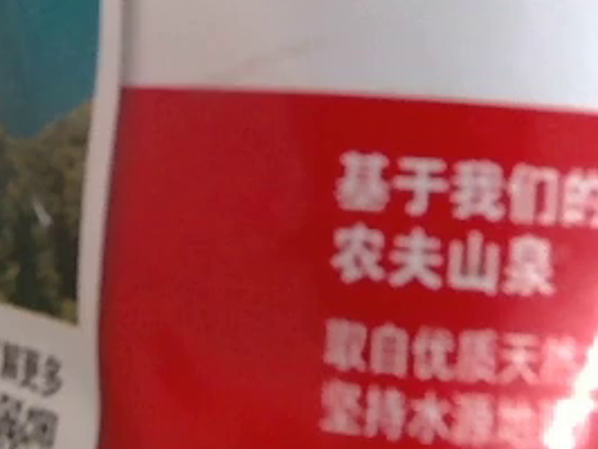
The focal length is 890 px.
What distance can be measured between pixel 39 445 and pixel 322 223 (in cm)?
2.0

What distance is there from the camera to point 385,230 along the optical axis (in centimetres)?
4.4

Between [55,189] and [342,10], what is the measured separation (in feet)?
0.06

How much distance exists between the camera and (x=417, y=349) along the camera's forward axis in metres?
0.04

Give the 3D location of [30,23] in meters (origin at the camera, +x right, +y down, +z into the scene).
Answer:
(-0.015, -0.011, 0.049)

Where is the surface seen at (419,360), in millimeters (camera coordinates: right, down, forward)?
(6, 7, 44)

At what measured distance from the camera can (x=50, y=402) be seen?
4.9 cm

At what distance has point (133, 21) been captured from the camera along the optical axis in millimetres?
46

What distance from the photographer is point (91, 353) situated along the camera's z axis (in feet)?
0.16

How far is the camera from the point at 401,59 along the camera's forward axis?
4.4cm

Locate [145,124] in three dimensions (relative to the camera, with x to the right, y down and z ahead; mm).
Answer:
(-8, -5, 46)

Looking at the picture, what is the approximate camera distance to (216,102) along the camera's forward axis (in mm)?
45

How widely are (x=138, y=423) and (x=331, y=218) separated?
0.048 feet

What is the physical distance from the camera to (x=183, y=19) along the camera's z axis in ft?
0.15

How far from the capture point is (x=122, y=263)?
4.7 centimetres
